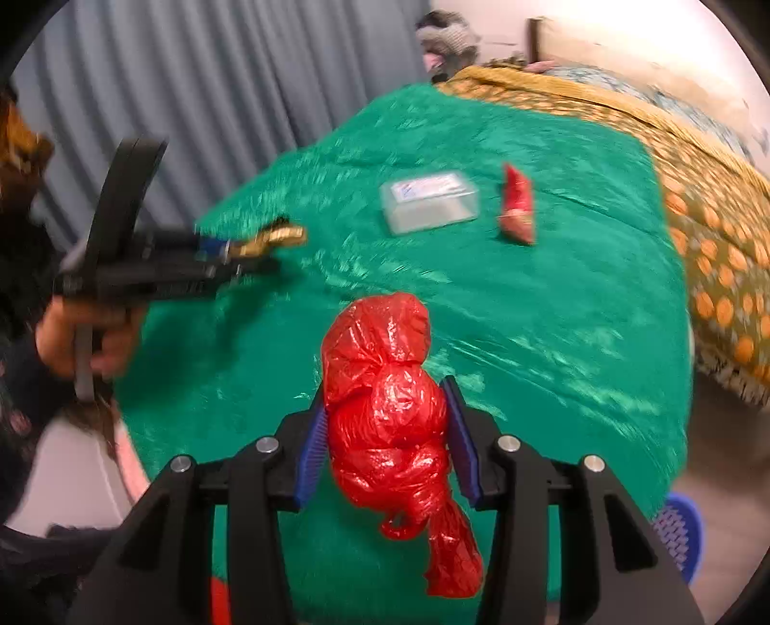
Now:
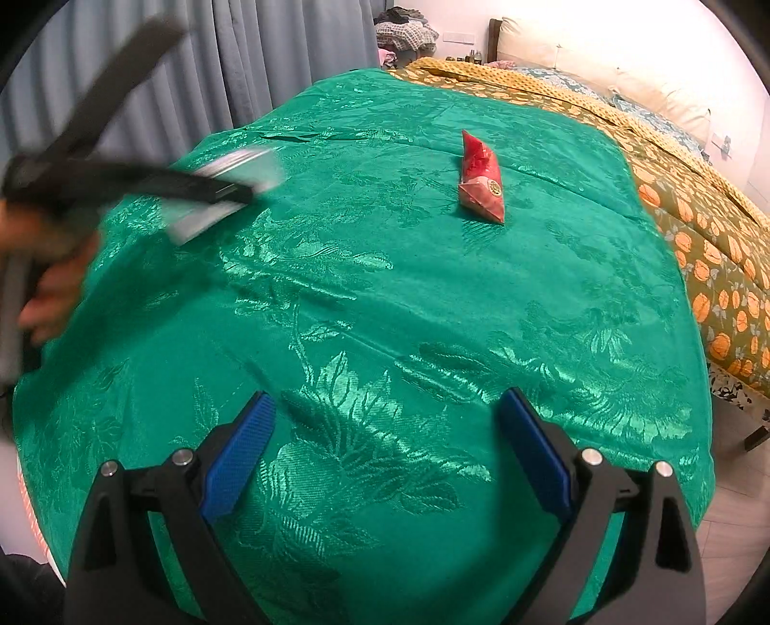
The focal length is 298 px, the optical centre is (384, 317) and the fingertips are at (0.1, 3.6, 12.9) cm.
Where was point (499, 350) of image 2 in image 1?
[517, 339]
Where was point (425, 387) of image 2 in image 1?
[468, 358]
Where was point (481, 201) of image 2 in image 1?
[515, 229]
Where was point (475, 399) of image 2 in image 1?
[499, 366]
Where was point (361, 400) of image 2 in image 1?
[427, 366]
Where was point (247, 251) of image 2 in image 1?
[343, 267]
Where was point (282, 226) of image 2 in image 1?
[368, 248]
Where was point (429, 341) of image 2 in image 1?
[472, 332]
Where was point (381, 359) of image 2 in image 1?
[441, 341]
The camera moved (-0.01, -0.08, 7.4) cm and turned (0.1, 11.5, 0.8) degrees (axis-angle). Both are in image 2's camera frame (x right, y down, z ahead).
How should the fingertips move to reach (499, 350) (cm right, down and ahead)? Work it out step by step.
Match in image 1: (517, 339)
Lens distortion: too large to triangulate
Depth ≈ 12.5 cm
Right of the camera ≈ 5.1 cm
Down from the camera ≈ 1.5 cm
Offset = (right, down, depth) - fingertips = (5.1, 1.5, 12.5) - (0.1, 3.6, 12.9) = (5.0, -2.1, -0.4) cm
Between the fingers? no
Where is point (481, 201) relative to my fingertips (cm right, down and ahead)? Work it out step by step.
Match in image 1: (515, 229)
Lens distortion: too large to triangulate
Depth ≈ 18.6 cm
Right of the camera ≈ 6.7 cm
Down from the camera ≈ -8.0 cm
Offset = (right, down, depth) - fingertips = (6.7, -8.0, 18.6) - (0.1, 3.6, 12.9) = (6.6, -11.6, 5.7) cm
Between the fingers? no
